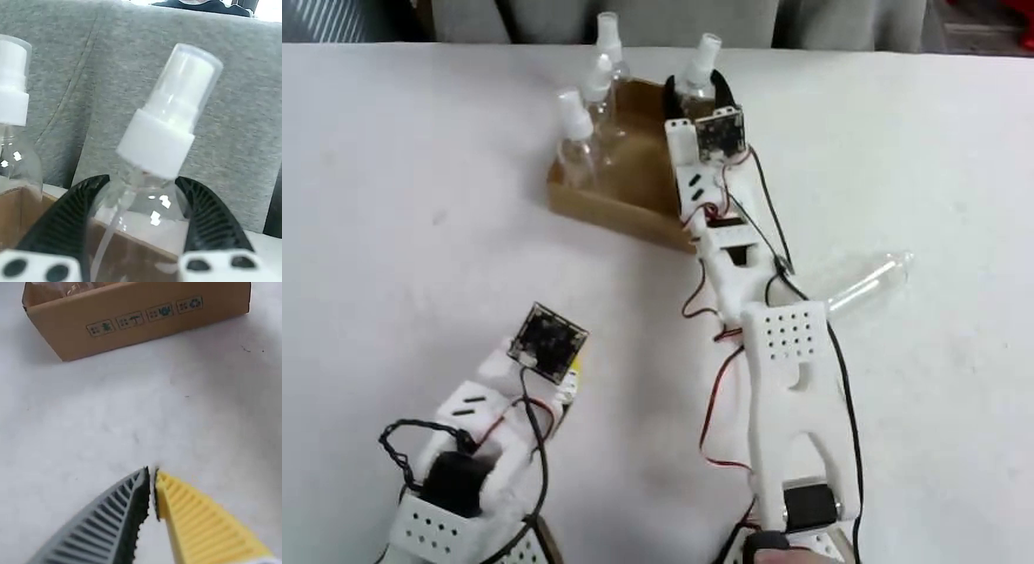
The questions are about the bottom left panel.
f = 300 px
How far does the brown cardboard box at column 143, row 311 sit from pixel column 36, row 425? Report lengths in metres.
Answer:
0.129
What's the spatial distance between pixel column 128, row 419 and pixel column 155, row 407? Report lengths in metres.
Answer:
0.023
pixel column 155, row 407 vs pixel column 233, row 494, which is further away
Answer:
pixel column 155, row 407
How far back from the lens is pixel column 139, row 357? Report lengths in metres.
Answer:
0.266
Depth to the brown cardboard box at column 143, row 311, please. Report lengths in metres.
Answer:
0.252
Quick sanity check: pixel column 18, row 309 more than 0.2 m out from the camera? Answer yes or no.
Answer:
Yes.
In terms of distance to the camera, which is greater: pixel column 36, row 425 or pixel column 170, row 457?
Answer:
pixel column 36, row 425
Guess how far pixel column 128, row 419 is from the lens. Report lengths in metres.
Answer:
0.238
